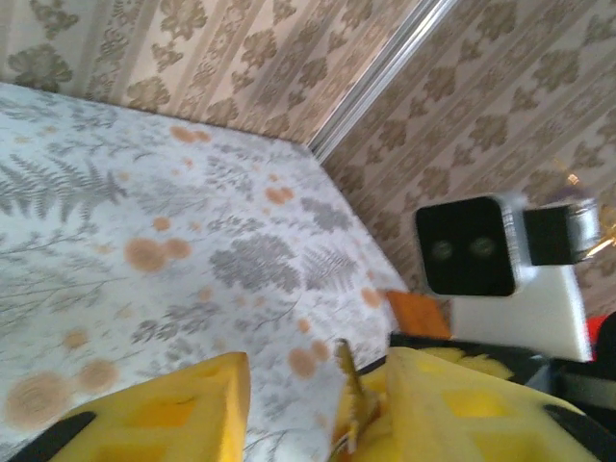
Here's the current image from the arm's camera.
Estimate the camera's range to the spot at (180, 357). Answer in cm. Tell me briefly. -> The depth is 36.3 cm.
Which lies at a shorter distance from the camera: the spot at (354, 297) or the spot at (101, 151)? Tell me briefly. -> The spot at (101, 151), by the look of it.
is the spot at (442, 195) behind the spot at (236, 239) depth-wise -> yep
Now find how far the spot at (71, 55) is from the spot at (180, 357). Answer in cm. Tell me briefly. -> ~41.2 cm
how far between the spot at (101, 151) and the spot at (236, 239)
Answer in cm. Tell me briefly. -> roughly 20.5 cm
